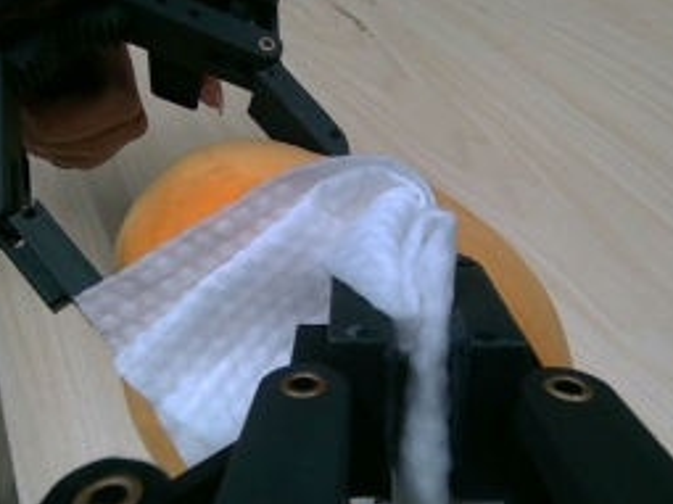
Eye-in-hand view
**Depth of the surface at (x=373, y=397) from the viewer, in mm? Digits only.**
75

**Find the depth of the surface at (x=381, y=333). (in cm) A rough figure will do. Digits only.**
8

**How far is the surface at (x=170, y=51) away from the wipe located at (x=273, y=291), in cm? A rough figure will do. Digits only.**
10

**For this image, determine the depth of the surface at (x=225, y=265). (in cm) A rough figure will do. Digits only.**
10

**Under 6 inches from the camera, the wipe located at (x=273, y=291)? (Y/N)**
Y

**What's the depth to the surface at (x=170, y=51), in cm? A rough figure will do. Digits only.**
17

